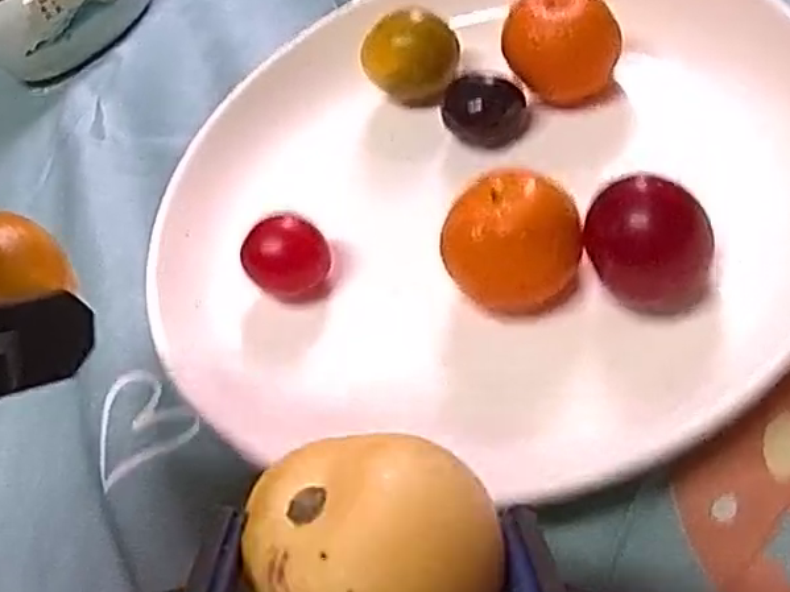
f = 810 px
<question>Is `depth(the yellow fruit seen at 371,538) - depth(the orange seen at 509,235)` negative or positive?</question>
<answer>negative</answer>
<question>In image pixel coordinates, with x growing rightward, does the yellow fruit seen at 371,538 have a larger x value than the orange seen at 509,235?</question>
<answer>no</answer>
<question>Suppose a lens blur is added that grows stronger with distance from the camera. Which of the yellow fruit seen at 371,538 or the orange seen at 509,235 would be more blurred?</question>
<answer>the orange</answer>
